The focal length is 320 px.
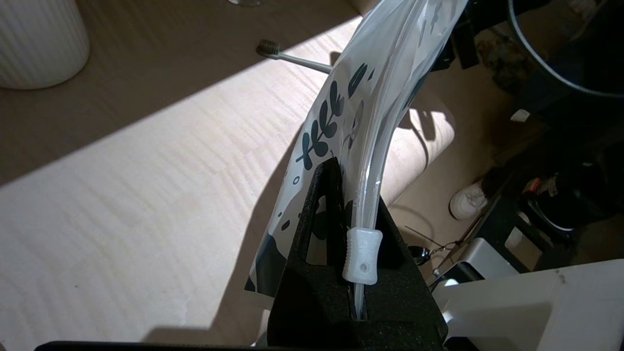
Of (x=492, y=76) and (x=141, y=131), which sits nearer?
(x=141, y=131)

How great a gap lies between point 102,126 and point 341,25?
299mm

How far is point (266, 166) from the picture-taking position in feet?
0.98

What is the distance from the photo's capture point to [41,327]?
20.3 centimetres

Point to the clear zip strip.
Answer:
(375, 161)

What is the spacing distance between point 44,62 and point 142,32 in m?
0.10

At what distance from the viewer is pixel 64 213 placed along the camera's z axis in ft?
0.75

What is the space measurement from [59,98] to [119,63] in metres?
0.06

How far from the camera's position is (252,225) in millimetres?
274

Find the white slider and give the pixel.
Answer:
[361, 256]

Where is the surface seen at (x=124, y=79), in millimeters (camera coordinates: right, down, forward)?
(-172, -92, 284)

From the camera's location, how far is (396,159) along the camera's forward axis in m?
0.35

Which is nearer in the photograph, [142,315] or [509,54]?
[142,315]

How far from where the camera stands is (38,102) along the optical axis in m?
0.25

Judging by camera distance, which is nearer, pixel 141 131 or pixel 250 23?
pixel 141 131

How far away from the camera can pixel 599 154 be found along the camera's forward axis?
0.47 m

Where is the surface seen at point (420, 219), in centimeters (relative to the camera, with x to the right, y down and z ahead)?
(43.5, 16.1, 130.7)

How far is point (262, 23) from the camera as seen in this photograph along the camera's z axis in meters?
0.36

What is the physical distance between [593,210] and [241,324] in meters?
0.51
